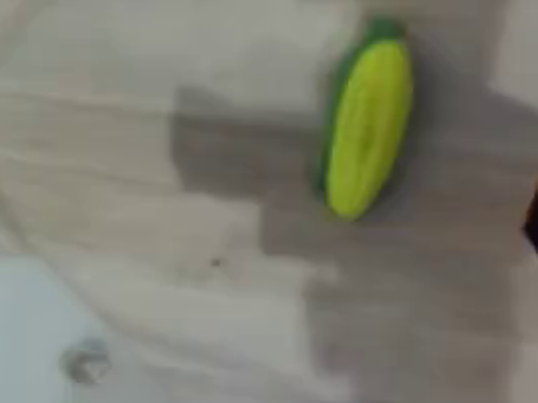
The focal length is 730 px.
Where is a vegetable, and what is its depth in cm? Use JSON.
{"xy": [367, 119], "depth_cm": 32.2}
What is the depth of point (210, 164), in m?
0.377
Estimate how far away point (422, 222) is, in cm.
35.9
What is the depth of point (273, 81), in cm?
36.9
